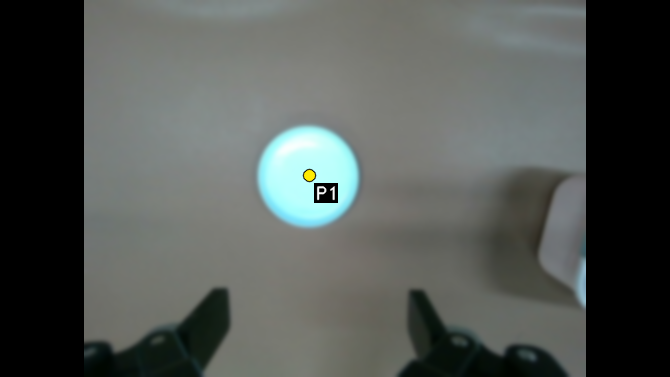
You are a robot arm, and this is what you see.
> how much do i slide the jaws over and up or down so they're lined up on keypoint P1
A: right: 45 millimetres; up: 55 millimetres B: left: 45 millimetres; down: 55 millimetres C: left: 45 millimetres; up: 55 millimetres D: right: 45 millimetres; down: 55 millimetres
C
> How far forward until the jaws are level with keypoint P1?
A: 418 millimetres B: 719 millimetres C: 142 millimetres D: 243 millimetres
A
